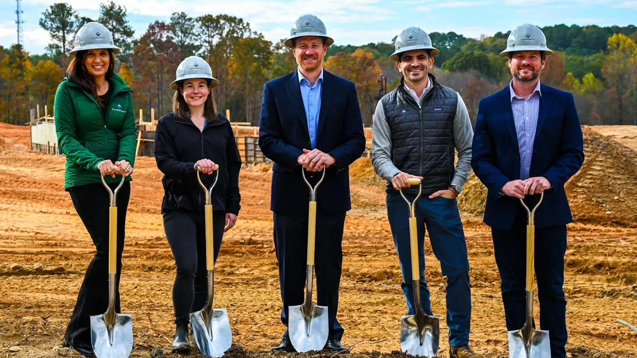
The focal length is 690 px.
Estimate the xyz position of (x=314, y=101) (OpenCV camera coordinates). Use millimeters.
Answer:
(-30, -575, 5109)

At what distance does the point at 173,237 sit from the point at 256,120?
55528mm

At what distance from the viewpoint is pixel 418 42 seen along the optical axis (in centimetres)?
499

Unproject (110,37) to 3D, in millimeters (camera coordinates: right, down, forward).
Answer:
(-1515, -1026, 5008)

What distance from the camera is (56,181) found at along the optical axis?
75.8 ft

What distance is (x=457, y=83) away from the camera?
5803 centimetres

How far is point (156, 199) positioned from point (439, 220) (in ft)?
51.6

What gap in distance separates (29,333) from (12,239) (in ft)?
24.8

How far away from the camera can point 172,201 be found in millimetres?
5129

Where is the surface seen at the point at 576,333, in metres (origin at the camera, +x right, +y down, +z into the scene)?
(2.60, 1.56, 6.96)

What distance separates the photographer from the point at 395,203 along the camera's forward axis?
16.8 ft

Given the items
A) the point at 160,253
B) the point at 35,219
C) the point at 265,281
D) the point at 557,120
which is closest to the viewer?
the point at 557,120

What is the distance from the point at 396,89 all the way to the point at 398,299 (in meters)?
3.77

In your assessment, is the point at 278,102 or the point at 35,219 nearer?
the point at 278,102

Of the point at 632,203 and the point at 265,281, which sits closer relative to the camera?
the point at 265,281

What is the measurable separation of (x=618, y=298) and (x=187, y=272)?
592 centimetres

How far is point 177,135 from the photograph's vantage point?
5.19 meters

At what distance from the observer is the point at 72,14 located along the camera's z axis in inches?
2739

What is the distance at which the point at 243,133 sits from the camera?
127ft

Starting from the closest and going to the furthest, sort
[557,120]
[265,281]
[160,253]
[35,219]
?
1. [557,120]
2. [265,281]
3. [160,253]
4. [35,219]

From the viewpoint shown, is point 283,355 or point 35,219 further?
point 35,219

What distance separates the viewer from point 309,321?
4965 mm

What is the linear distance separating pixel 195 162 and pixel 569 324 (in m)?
4.50
